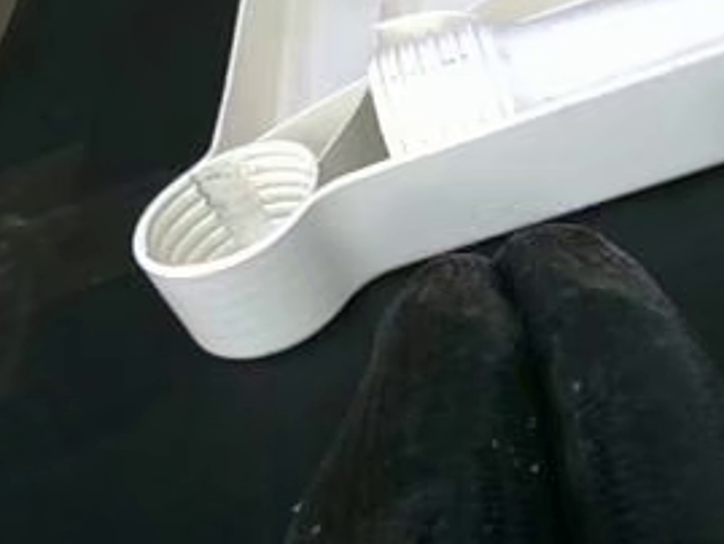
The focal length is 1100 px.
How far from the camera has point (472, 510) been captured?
0.064m

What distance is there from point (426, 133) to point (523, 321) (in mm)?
200

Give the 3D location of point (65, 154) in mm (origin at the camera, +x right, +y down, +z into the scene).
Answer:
(-116, -47, 445)

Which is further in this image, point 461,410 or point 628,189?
point 628,189

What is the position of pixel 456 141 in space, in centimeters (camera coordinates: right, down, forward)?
(2.4, -3.3, 27.5)

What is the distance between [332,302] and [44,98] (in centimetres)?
25.4

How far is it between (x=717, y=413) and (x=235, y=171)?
10.10 inches

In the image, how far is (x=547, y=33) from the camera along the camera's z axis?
281mm

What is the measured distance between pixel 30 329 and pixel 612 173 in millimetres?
190

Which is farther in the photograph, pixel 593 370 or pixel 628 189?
pixel 628 189

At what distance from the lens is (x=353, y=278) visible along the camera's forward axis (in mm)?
298

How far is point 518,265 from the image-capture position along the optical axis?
0.290 ft

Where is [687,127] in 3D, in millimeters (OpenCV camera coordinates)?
(83, -36, 272)

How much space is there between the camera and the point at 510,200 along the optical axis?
0.937 ft

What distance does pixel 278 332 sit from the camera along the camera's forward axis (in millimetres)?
294

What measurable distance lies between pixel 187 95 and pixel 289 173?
0.500ft

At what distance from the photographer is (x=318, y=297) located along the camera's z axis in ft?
0.960

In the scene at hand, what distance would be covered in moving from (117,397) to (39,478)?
0.094 feet

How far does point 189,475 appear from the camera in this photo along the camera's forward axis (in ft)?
0.918

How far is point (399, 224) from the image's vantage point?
0.951ft

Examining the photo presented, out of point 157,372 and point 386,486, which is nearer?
point 386,486
